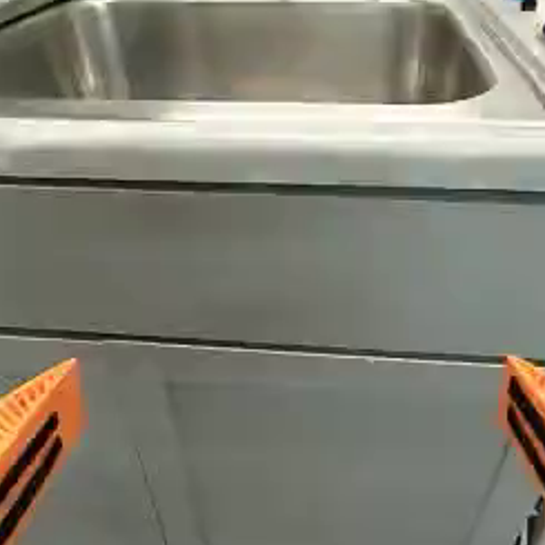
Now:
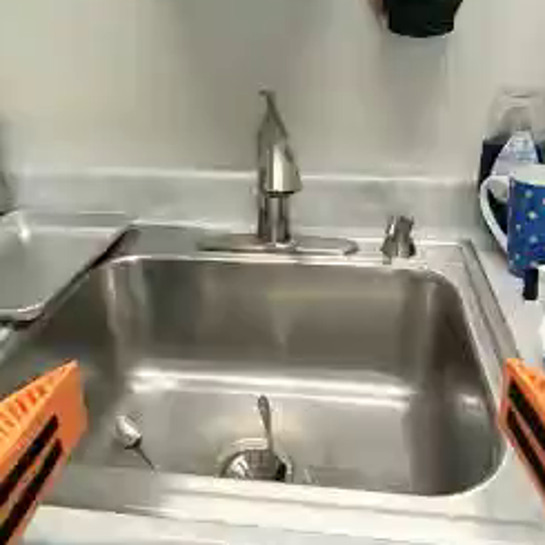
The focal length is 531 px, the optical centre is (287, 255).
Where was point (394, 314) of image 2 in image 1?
[384, 49]
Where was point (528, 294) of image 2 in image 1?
[527, 6]
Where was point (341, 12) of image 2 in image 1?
out of view
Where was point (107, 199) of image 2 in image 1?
out of view
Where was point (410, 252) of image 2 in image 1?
out of view
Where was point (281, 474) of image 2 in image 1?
hidden
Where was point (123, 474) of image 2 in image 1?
[91, 100]
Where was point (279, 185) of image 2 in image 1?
out of view
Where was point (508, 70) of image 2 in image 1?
out of view
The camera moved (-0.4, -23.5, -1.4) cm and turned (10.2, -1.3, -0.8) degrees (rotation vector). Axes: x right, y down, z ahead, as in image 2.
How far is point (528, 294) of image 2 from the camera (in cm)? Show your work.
In image 1: (527, 6)
Lens distortion: small
With the camera's turn undone = (527, 6) rotated by (-10.2, 1.3, 0.8) degrees = (529, 115)
Parallax in y = 115 - 294 = -179 px
Pixels from centre = 115 - 255 = -140 px
Depth = (focal length · move down - pixels from centre · move ahead) / parallax = (531 · (-23.5) - (-140) · (-1.4)) / (-179) = (-12478.5 - 196) / (-179) = -12674.5 / (-179) = 70.8 cm
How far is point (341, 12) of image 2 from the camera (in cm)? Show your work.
In image 1: out of view, so can't triangulate
Estimated depth ≈ 79.3 cm
